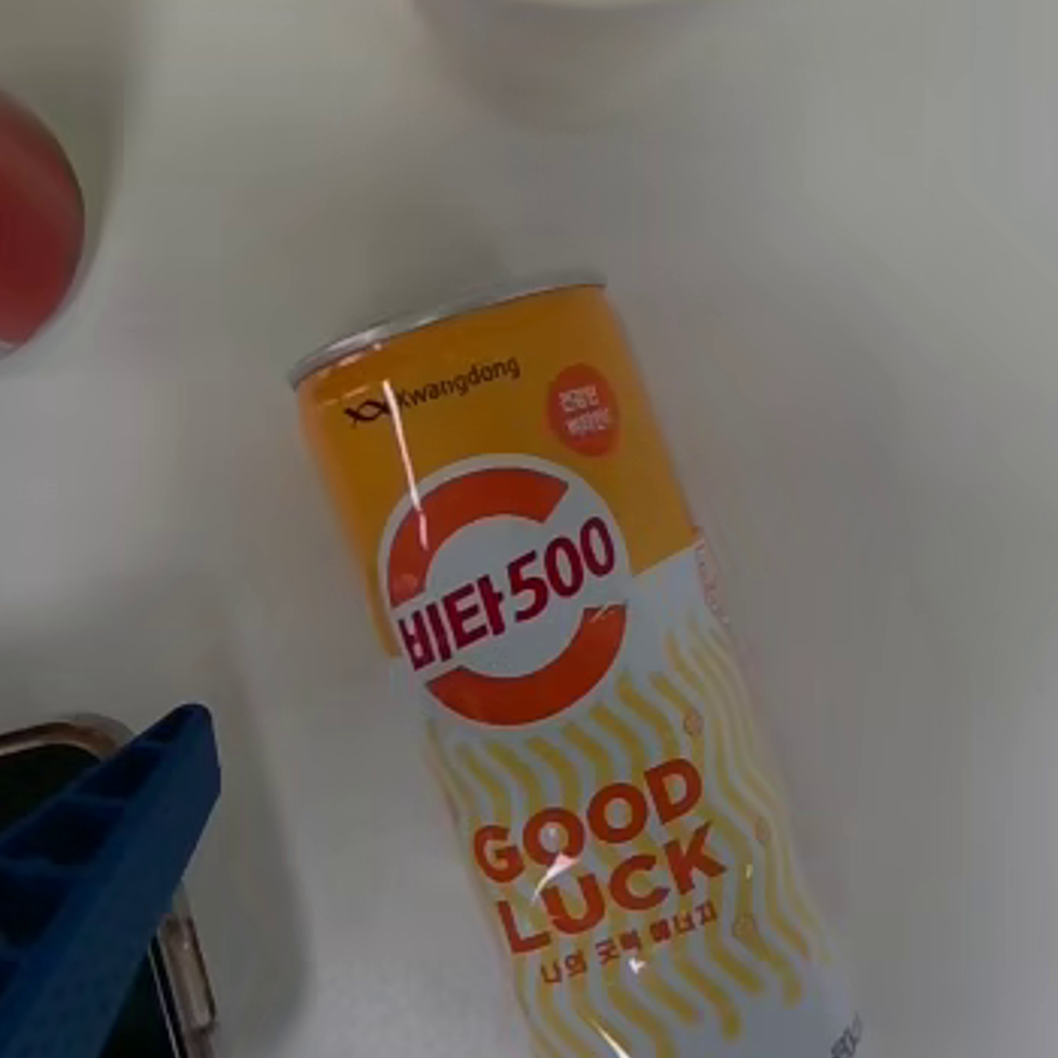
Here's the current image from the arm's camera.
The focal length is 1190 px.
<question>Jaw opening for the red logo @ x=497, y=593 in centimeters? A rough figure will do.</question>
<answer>3cm</answer>
